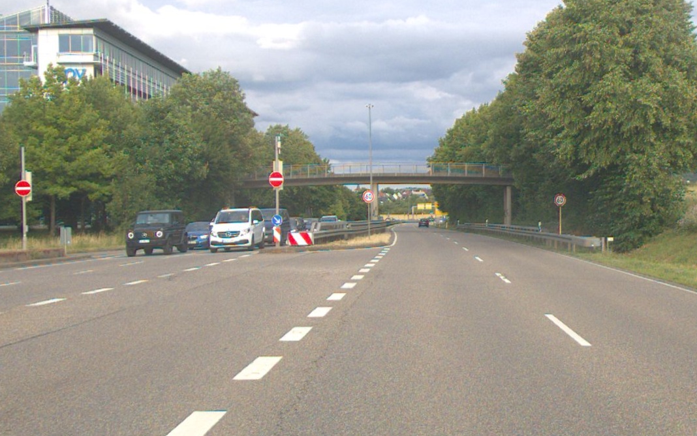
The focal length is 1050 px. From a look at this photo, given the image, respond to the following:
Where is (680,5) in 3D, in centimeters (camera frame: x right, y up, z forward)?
(1610, 986, 4997)

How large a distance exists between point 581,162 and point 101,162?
43.3 metres

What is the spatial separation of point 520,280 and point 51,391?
17266 millimetres

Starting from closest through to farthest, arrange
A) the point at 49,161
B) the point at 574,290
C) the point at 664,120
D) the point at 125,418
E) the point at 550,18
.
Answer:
the point at 125,418 < the point at 574,290 < the point at 664,120 < the point at 550,18 < the point at 49,161

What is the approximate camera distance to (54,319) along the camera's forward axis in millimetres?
16109

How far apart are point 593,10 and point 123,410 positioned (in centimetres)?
4184

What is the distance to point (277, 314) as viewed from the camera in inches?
652

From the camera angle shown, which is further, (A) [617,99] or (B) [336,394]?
(A) [617,99]

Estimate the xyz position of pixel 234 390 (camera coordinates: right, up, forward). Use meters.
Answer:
(-0.98, -1.43, 9.32)

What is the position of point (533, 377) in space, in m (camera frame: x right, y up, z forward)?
(1.75, -1.44, 9.88)

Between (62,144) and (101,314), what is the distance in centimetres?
6474

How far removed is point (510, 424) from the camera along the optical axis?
761cm

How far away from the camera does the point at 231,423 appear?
7801 millimetres

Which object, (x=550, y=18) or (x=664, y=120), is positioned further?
(x=550, y=18)

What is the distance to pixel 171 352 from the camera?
1203cm

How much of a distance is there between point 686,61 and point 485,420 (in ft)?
140

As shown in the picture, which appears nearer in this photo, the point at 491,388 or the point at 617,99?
the point at 491,388

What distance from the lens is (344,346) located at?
12.3 m

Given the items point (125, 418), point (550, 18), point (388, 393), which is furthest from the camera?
point (550, 18)

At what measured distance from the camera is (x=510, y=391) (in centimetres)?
903

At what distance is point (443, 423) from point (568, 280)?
17810mm

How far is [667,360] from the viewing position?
11.1 metres

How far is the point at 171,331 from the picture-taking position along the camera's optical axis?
14.3 meters
